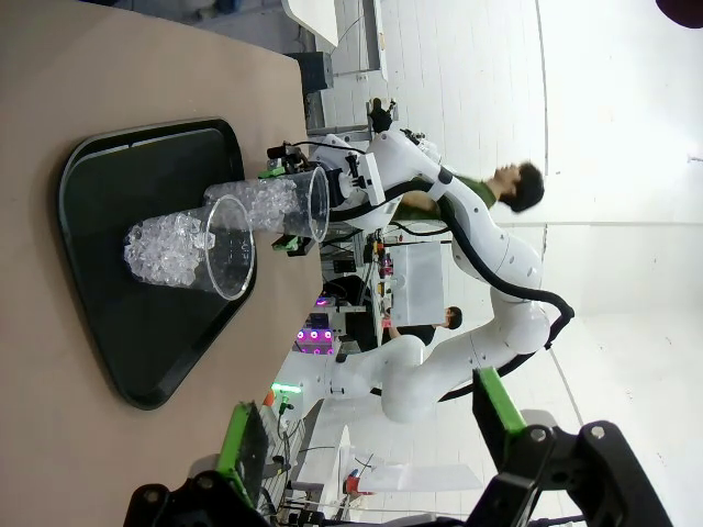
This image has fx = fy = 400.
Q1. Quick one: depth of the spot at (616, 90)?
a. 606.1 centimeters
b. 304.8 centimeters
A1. b

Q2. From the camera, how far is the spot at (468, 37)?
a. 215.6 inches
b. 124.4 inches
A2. b

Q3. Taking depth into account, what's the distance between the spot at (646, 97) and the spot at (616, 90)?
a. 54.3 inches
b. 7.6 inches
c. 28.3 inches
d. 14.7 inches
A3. d

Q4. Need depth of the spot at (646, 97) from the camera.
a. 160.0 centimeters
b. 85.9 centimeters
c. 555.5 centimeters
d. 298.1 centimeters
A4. d

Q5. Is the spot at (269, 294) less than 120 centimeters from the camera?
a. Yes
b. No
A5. a

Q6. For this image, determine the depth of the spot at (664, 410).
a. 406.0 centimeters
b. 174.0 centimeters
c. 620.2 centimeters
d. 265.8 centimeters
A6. d

